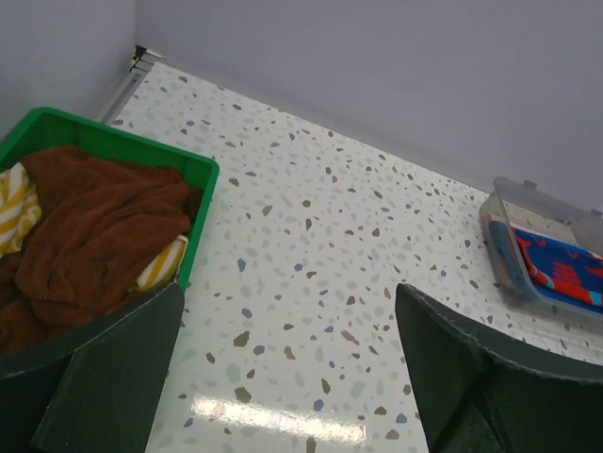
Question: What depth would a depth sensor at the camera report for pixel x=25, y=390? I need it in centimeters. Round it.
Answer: 6 centimeters

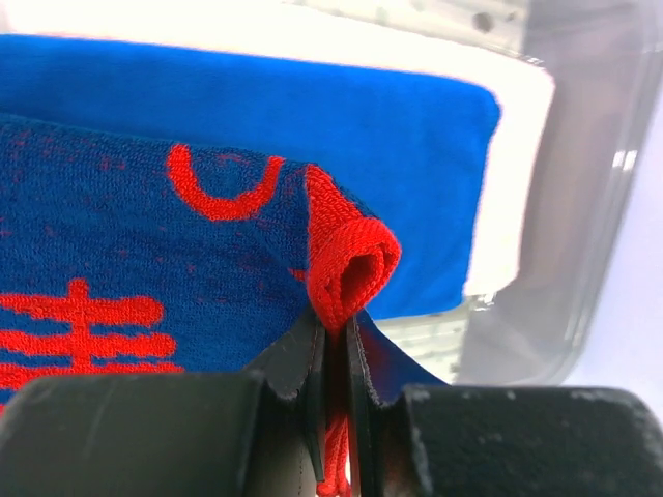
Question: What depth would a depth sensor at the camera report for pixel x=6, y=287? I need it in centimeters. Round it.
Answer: 15 centimeters

